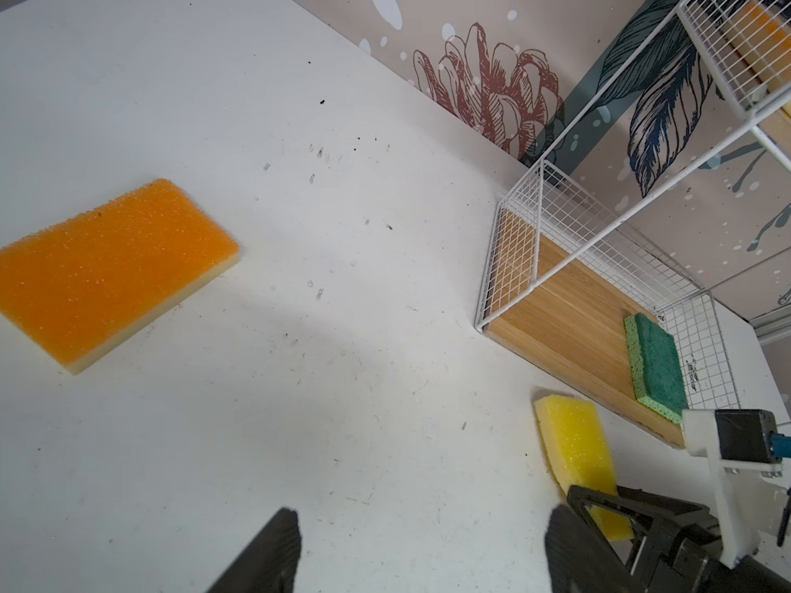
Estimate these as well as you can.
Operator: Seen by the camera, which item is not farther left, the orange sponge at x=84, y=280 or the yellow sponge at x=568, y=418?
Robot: The yellow sponge
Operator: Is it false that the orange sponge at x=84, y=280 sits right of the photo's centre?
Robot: Yes
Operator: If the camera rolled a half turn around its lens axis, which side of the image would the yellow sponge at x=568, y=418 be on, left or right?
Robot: Left
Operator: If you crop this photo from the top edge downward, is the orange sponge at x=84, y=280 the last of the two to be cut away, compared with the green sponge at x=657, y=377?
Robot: No
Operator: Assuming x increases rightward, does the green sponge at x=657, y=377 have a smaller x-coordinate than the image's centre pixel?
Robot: No
